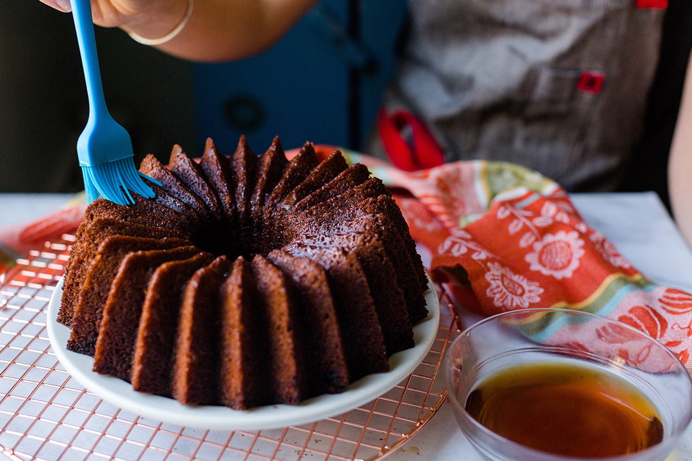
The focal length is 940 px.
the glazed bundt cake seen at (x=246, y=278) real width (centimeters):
24.1
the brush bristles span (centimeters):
5.4
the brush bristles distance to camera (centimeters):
70.3
